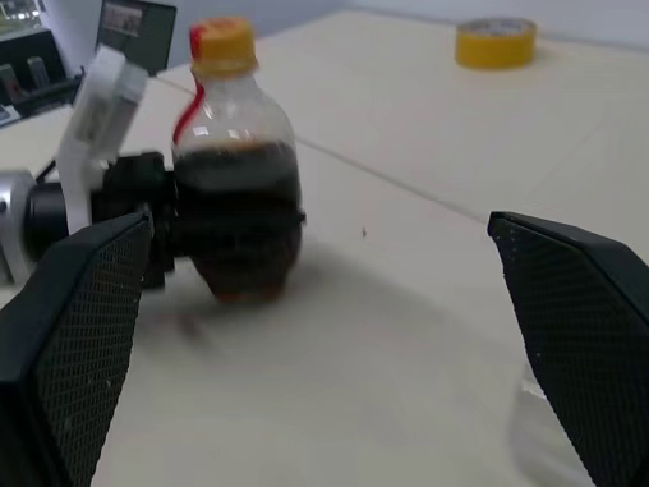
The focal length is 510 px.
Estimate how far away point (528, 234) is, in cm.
8.9
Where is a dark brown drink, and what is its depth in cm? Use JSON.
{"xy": [234, 177], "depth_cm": 24.8}
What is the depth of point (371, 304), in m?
0.277
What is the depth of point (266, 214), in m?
0.258
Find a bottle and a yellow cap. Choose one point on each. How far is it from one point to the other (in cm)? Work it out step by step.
Bottle: pixel (234, 142), depth ~ 24.5 cm
Yellow cap: pixel (222, 49), depth ~ 23.5 cm
Gap in the image plane ~ 4.3 cm
Depth gap = 24.5 - 23.5 = 1.0 cm
Distance = sqrt(gap in the image plane**2 + depth gap**2) = sqrt(4.3**2 + 1.0**2) = 4.4 cm
